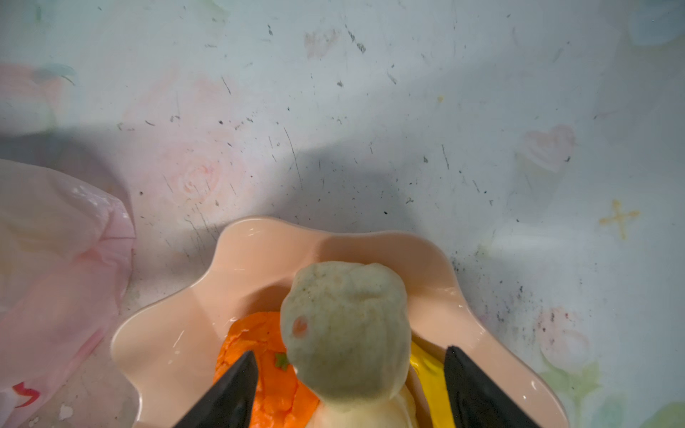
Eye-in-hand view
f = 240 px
- Could you estimate how far the bowl seen at (259, 229) is from the camera (centimeters)?
- 13.4 cm
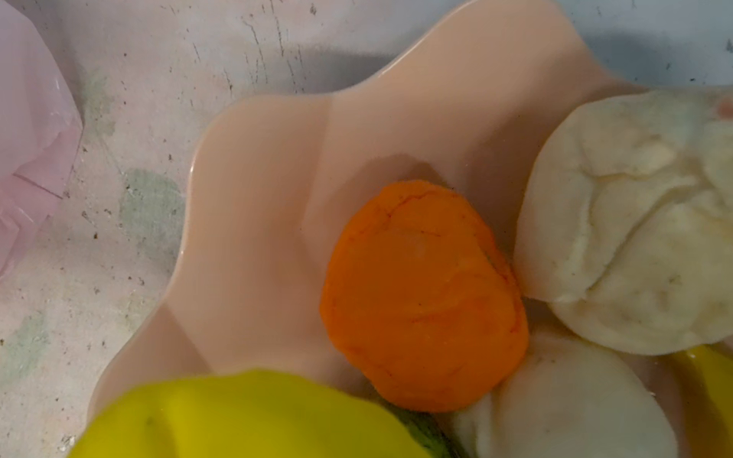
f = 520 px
- Could you estimate how far the point at (595, 122) is from the camera (centimeters)?
- 16.5 cm
